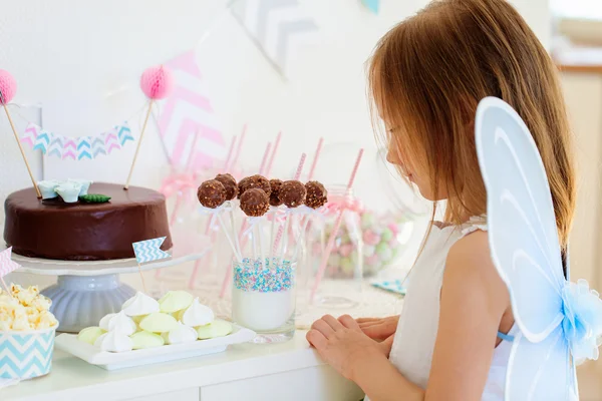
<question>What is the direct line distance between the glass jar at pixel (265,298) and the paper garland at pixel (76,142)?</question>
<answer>~1.1 feet</answer>
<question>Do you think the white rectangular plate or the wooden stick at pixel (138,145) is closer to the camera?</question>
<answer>the white rectangular plate</answer>
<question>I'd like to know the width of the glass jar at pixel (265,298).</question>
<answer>~0.3 feet</answer>
